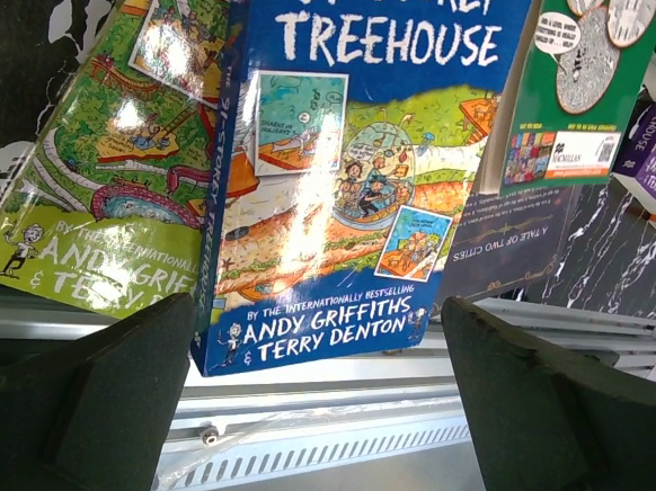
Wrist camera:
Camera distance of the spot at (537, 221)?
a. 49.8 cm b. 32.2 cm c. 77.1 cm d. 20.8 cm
b
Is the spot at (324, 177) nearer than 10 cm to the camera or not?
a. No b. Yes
a
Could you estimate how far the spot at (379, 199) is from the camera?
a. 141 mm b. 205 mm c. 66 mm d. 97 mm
b
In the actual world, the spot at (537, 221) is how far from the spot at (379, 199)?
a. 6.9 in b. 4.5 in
a
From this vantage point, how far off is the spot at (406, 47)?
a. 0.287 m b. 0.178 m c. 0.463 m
b
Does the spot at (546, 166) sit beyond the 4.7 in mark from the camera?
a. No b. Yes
b
